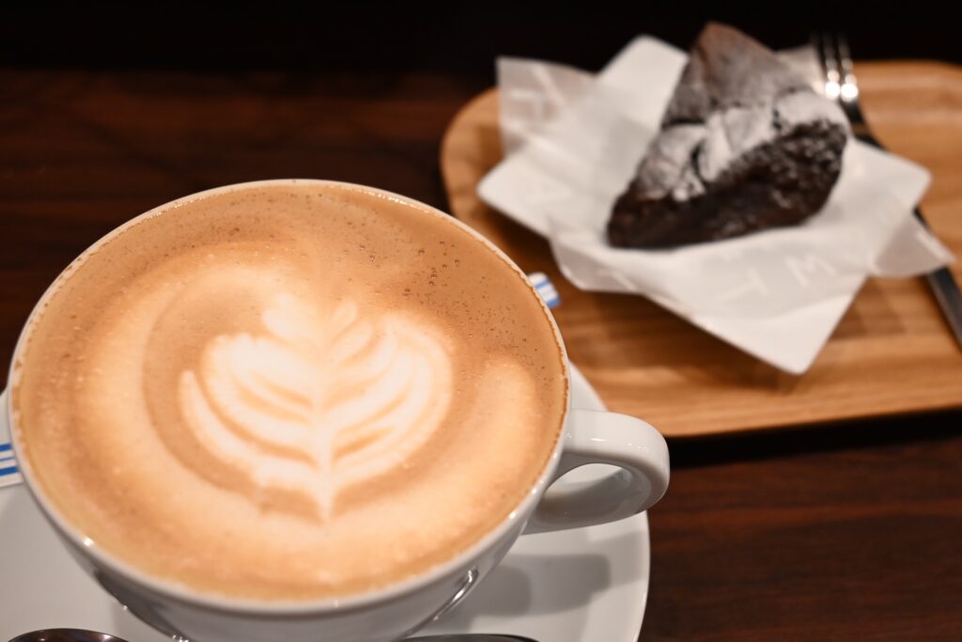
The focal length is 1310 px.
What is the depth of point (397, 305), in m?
0.286
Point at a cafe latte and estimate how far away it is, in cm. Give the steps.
Position in the image: (288, 393)
Edges: (11, 400), (566, 382)
Size in pixels = √((566 − 11)² + (400 − 382)²) = 555 px
True size ≈ 11.3 cm
Depth = focal length × true size / size in pixels = 1310 × 11.3 / 555 = 26.7 cm
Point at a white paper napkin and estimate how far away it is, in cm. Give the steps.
Position in the image: (717, 276)
Edges: (502, 126), (932, 269)
Size in pixels = √((932 − 502)² + (269 − 126)²) = 453 px
True size ≈ 15.7 cm
Depth = focal length × true size / size in pixels = 1310 × 15.7 / 453 = 45.4 cm
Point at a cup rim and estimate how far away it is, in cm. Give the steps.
Position in the image: (285, 605)
Edges: (19, 463), (566, 420)
Size in pixels = √((566 − 19)² + (463 − 420)²) = 549 px
True size ≈ 10.0 cm
Depth = focal length × true size / size in pixels = 1310 × 10.0 / 549 = 23.9 cm
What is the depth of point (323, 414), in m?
0.265
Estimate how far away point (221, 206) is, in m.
0.298
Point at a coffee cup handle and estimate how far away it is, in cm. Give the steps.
Position in the image: (611, 487)
Edges: (526, 533), (653, 430)
Size in pixels = √((653 − 526)² + (533 − 430)²) = 164 px
True size ≈ 3.4 cm
Depth = focal length × true size / size in pixels = 1310 × 3.4 / 164 = 27.2 cm
